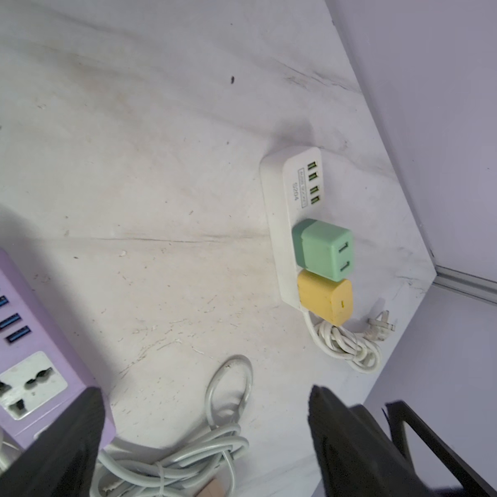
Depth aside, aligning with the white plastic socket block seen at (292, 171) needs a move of 7.4 centimetres to the right and 2.9 centimetres up.
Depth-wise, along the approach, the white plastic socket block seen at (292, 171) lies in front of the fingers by 19.3 centimetres.
